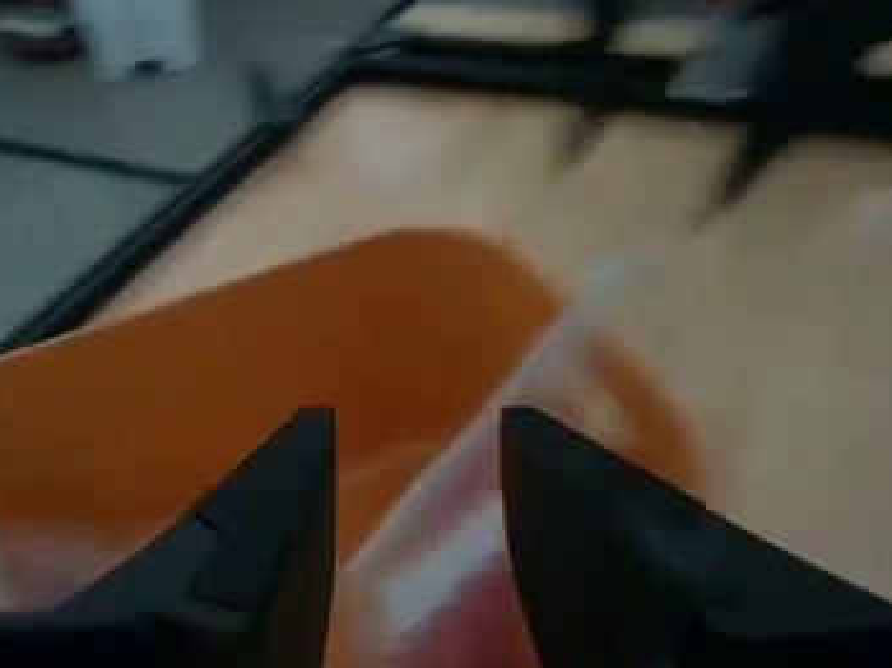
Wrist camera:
left or right the basket at (34,450): left
the basket at (34,450) depth from viewpoint: 13.2 inches
EE vertical move in image to aim at the basket at (34,450): down
